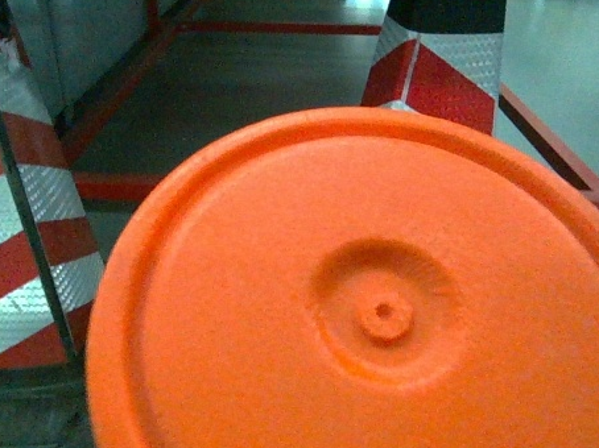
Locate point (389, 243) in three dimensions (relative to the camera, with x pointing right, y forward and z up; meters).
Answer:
(0.013, 0.079, -0.003)

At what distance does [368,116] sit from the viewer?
0.078 metres

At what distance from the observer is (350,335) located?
0.253 feet

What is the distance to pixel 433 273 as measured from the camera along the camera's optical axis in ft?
0.261

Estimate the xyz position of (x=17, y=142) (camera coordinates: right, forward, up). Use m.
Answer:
(-0.304, 0.552, 0.088)

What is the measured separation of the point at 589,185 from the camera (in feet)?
3.564

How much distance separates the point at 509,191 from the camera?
3.03 inches

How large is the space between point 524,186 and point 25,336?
690mm

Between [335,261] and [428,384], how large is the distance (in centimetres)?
2.2

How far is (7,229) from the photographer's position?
57.3cm

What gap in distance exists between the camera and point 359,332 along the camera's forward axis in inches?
3.03

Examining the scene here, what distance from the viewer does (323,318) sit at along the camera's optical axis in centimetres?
7.8

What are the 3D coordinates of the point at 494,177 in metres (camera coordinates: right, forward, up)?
(0.028, 0.077, 0.007)

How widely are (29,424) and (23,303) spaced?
0.508 ft

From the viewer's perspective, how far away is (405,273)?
0.080 meters
